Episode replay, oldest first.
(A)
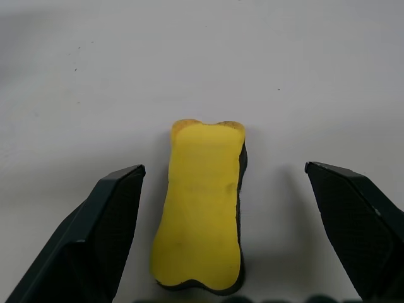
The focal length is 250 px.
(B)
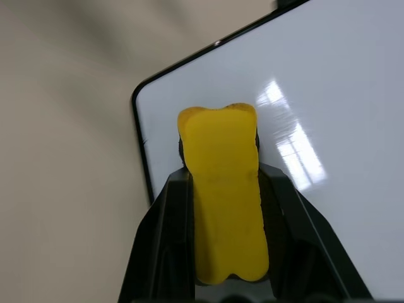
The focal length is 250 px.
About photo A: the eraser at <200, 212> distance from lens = 9.6cm
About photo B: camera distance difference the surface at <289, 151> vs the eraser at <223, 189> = 2.7cm
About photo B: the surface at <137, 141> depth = 14.7cm
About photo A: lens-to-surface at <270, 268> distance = 9.6cm
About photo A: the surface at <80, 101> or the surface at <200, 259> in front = the surface at <200, 259>
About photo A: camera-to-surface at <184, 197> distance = 9.9cm
